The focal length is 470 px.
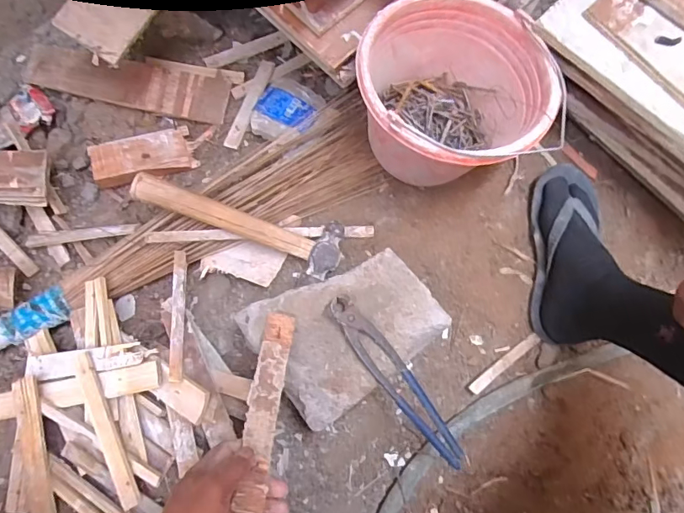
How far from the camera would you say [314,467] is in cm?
60.2

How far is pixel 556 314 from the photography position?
67.6 cm

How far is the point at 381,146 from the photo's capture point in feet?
2.282

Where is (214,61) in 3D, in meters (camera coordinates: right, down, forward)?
(-0.216, -0.330, 0.777)

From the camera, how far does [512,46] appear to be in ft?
2.157

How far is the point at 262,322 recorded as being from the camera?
21.66 inches

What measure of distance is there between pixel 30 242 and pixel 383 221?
51.2 centimetres

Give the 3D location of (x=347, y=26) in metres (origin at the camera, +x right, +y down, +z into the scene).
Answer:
(0.007, -0.313, 0.639)

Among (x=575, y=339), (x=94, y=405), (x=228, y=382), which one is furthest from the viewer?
(x=575, y=339)

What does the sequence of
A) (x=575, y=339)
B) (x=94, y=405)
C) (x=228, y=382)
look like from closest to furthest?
1. (x=94, y=405)
2. (x=228, y=382)
3. (x=575, y=339)

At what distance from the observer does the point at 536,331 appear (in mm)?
696

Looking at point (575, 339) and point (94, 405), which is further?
point (575, 339)

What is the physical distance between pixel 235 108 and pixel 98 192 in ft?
0.837

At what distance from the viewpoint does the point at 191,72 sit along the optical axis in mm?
753

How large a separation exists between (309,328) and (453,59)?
46.3 centimetres

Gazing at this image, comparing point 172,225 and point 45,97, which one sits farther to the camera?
point 45,97

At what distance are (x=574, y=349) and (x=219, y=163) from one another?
0.599 m

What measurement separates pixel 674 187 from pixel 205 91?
0.716 meters

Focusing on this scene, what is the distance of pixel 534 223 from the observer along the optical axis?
72.8cm

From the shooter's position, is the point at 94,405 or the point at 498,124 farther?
the point at 498,124

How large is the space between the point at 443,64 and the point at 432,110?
0.069m

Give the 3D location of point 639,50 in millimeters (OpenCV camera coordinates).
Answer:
(376, -262, 629)

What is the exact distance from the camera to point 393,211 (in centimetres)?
71.8
